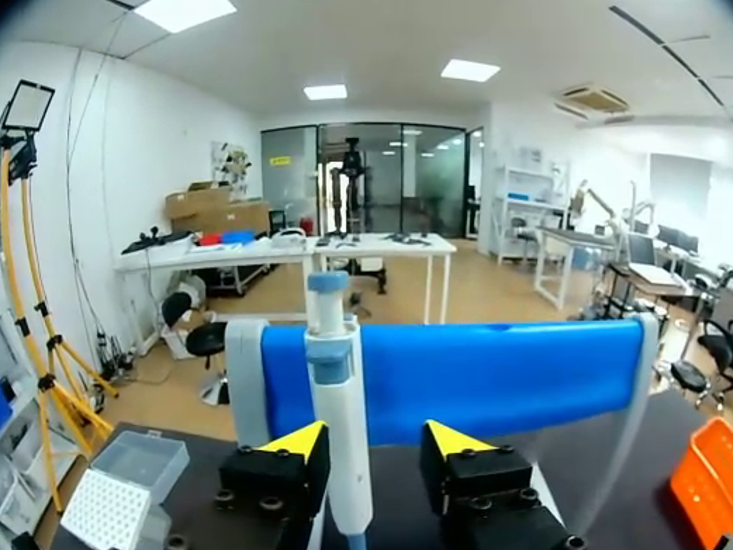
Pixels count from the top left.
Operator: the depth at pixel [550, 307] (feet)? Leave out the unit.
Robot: 8.6
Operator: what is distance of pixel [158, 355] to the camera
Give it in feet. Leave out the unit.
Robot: 6.1
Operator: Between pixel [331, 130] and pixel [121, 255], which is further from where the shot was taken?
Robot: pixel [331, 130]
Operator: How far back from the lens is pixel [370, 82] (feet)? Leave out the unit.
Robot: 12.0
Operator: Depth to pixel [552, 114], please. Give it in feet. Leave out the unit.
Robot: 11.9
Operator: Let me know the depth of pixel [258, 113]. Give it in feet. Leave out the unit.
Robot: 15.7
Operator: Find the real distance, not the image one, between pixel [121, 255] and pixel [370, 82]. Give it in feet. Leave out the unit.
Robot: 12.3
